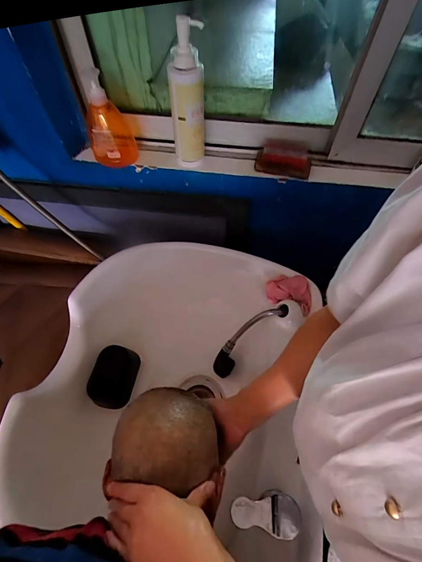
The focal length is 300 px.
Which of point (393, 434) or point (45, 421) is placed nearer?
point (393, 434)

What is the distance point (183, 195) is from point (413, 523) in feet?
2.106

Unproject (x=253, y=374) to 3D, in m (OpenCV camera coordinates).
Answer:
(0.103, 0.227, 0.714)

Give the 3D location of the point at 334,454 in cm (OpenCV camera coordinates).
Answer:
(10.2, 14.3, 24.2)

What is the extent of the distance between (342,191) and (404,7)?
0.283m

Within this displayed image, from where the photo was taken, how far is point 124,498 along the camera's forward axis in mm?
346

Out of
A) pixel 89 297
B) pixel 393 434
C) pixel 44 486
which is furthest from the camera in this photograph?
pixel 89 297

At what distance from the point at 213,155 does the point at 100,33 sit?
296 millimetres

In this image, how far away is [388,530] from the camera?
0.201 metres

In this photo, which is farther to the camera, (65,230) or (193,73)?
(65,230)

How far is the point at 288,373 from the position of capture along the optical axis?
1.314 ft

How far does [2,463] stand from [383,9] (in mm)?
879

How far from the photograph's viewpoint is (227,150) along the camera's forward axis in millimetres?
664

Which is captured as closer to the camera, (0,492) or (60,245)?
(0,492)

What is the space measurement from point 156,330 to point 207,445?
345 millimetres

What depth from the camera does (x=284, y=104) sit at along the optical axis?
3.412ft

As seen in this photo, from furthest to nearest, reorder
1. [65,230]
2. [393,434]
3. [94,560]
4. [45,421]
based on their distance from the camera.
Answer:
[65,230] > [45,421] > [94,560] > [393,434]

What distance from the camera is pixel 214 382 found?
71.4cm

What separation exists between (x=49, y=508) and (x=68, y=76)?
76.3cm

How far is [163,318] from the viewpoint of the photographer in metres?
0.700

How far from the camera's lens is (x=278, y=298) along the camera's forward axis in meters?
0.632

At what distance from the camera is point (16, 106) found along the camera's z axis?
568 millimetres

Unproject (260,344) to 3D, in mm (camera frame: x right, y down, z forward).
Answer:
(119, 153, 707)
